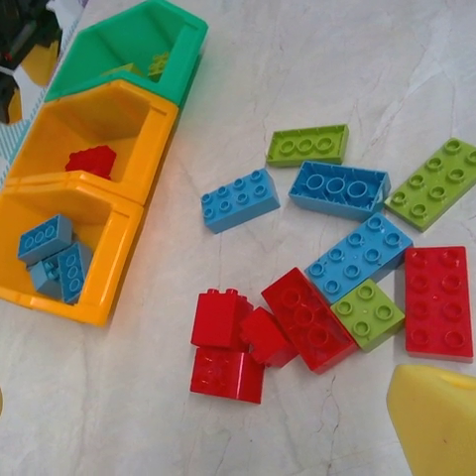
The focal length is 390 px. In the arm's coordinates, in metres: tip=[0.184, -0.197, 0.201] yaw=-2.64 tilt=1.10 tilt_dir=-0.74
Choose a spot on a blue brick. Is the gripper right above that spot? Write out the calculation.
Blue brick: at (371, 252)
Spot straight below the gripper: (361, 436)
Gap right in the picture ≈ 0.034 m
Gap up in the picture ≈ 0.103 m
Picture right, in the arm's axes = (cos(yaw), sin(yaw)) = (cos(-2.64), sin(-2.64)) = (-0.877, -0.481)
Picture up, in the arm's axes = (-sin(yaw), cos(yaw)) = (0.481, -0.877)
Move = gap right · picture right + gap up · picture up = 0.034 · (-0.877, -0.481) + 0.103 · (0.481, -0.877) = (0.020, -0.107) m
New position = tip + move = (0.184, -0.197) + (0.020, -0.107) = (0.204, -0.304) m
Length of the move = √(0.020² + (-0.107)²) = 0.109 m
Lined up (within 0.02 m)? 0.109 ≥ 0.02, so no
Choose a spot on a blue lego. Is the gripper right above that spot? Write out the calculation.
Blue lego: at (241, 200)
Spot straight below the gripper: (361, 436)
Gap right in the picture ≈ -0.050 m
Gap up in the picture ≈ 0.175 m
Picture right, in the arm's axes = (cos(yaw), sin(yaw)) = (cos(-2.64), sin(-2.64)) = (-0.877, -0.481)
Picture up, in the arm's axes = (-sin(yaw), cos(yaw)) = (0.481, -0.877)
Move = gap right · picture right + gap up · picture up = -0.050 · (-0.877, -0.481) + 0.175 · (0.481, -0.877) = (0.128, -0.129) m
New position = tip + move = (0.184, -0.197) + (0.128, -0.129) = (0.312, -0.326) m
Length of the move = √(0.128² + (-0.129)²) = 0.182 m
Lined up (within 0.02 m)? 0.182 ≥ 0.02, so no
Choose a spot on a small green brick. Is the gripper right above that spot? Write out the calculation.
Small green brick: at (459, 164)
Spot straight below the gripper: (361, 436)
Gap right in the picture ≈ 0.100 m
Gap up in the picture ≈ 0.155 m
Picture right, in the arm's axes = (cos(yaw), sin(yaw)) = (cos(-2.64), sin(-2.64)) = (-0.877, -0.481)
Picture up, in the arm's axes = (-sin(yaw), cos(yaw)) = (0.481, -0.877)
Move = gap right · picture right + gap up · picture up = 0.100 · (-0.877, -0.481) + 0.155 · (0.481, -0.877) = (-0.013, -0.184) m
New position = tip + move = (0.184, -0.197) + (-0.013, -0.184) = (0.171, -0.381) m
Length of the move = √((-0.013)² + (-0.184)²) = 0.184 m
Lined up (within 0.02 m)? 0.184 ≥ 0.02, so no
